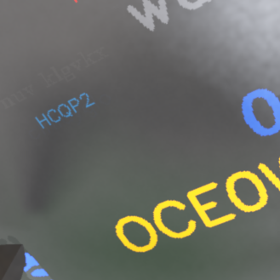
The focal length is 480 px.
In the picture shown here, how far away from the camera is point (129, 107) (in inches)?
4.36

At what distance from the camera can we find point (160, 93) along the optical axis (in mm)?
108

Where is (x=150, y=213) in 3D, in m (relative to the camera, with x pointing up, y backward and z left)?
(-0.019, -0.126, -0.003)

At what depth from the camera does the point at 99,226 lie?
13.0 centimetres

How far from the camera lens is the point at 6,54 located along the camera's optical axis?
0.107 m

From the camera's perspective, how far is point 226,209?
0.123 metres

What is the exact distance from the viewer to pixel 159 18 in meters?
0.099

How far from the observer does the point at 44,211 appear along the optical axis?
129mm

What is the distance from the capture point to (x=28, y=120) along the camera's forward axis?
115 mm

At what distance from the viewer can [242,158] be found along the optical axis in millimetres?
115

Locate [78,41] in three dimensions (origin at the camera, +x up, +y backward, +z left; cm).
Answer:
(2.1, -10.4, 1.3)
